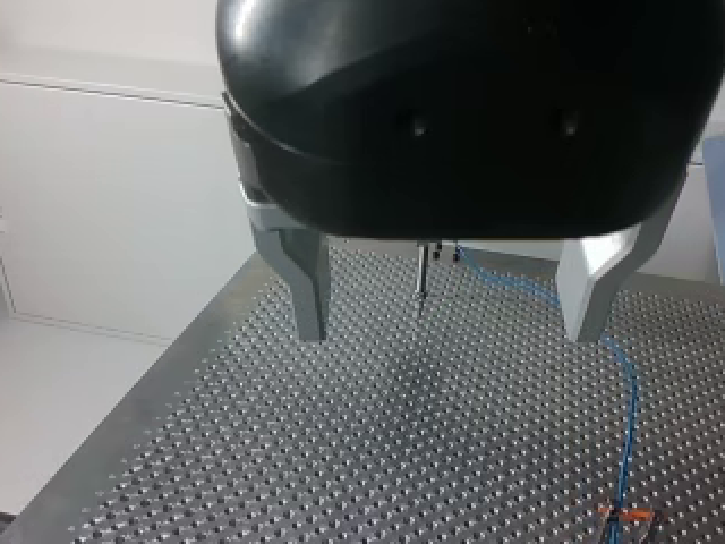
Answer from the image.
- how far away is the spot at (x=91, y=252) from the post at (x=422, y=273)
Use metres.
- 1.223m
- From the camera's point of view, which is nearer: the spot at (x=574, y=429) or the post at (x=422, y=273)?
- the spot at (x=574, y=429)
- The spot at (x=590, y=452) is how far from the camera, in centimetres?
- 65.9cm
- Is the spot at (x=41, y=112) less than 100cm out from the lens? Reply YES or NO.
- NO
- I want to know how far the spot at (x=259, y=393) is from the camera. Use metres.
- 0.723m
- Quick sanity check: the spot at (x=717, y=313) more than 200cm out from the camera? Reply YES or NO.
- NO
